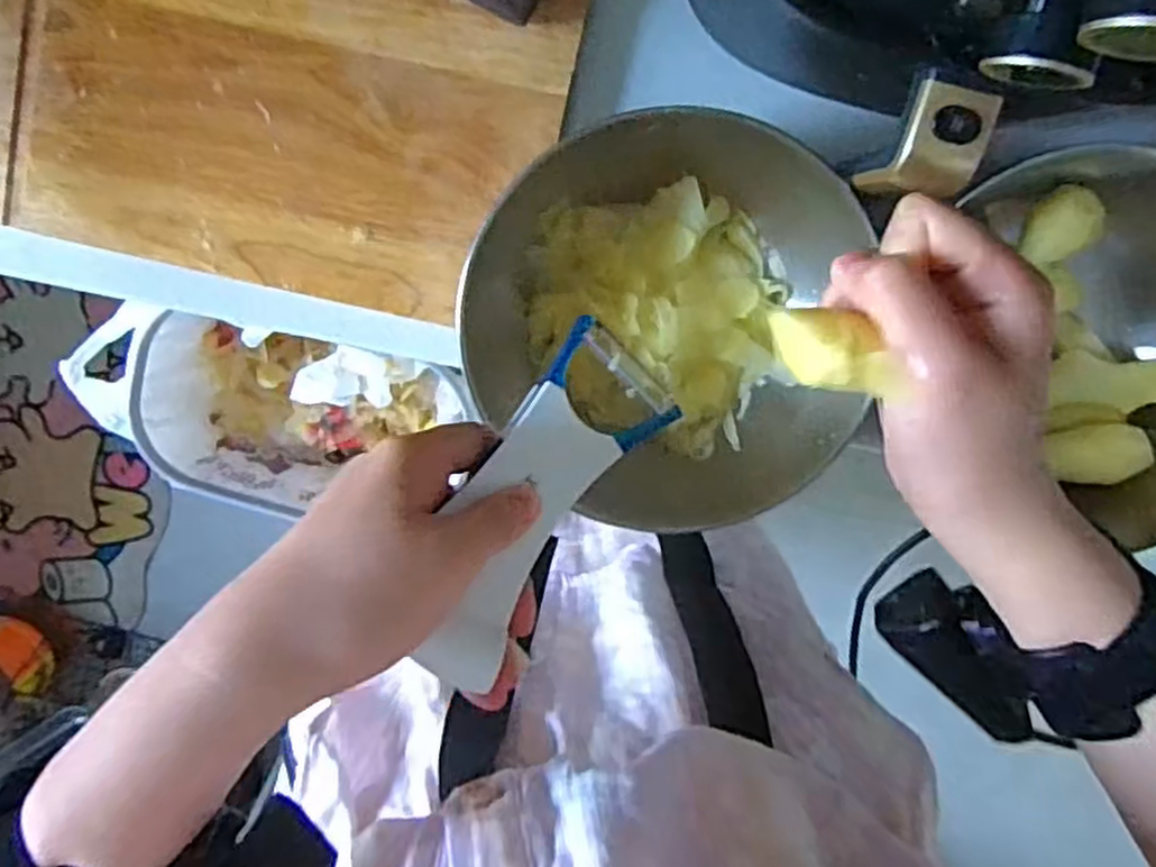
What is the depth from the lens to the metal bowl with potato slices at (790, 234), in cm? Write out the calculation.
Edges: (472, 245), (873, 245)
True size across the view ≈ 24.4 cm
Apparent size = 873 - 472 = 401 px
Focal length ≈ 830 px
Distance = focal length · true size / apparent size = 830 · 24.4 / 401 = 50.5 cm
